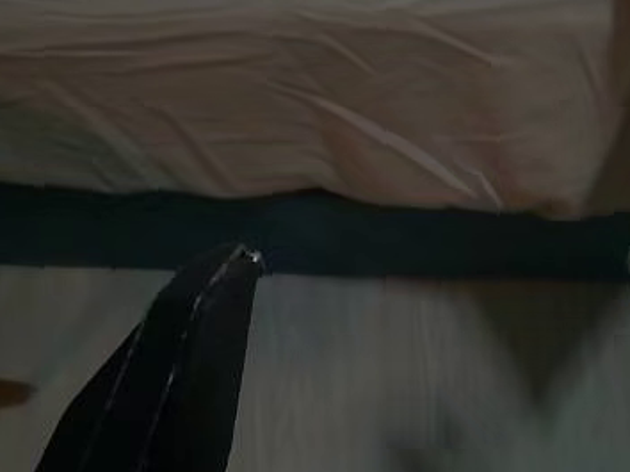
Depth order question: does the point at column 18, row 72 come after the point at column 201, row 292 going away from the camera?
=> yes
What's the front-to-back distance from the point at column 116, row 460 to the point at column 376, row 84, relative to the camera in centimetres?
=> 43.9 cm
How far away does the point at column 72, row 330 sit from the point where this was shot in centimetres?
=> 83.9 cm
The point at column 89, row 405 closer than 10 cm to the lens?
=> yes
